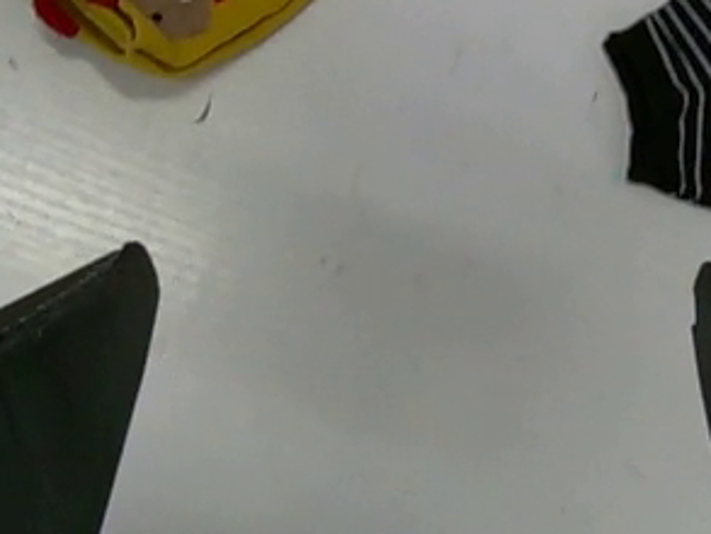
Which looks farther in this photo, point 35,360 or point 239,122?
point 239,122

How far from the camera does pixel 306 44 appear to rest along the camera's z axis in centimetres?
38.0

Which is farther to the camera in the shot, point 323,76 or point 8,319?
point 323,76

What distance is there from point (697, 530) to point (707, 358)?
0.287 m

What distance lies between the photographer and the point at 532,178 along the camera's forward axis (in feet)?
1.295

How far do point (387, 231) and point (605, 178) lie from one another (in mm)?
101

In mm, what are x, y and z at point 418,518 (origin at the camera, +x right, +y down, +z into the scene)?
(25, 94, 370)

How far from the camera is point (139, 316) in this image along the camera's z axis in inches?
5.85

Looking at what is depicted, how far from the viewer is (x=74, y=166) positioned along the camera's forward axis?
35.6 cm

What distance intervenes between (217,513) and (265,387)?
0.153 ft

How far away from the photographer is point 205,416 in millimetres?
357

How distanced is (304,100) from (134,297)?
0.241 metres

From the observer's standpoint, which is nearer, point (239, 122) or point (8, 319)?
point (8, 319)

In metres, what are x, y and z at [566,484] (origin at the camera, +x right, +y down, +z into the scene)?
(0.085, 0.087, 0.384)

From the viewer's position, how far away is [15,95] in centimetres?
35.4

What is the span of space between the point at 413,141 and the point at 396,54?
37mm

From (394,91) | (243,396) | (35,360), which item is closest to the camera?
(35,360)

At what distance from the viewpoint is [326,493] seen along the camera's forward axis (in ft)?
1.193

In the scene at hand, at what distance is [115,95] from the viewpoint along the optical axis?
1.186 ft

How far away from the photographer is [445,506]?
373 mm

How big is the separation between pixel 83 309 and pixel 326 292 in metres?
0.245

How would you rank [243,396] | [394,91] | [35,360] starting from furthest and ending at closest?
[394,91], [243,396], [35,360]

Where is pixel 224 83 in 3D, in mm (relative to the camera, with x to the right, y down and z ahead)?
(-50, -71, 371)
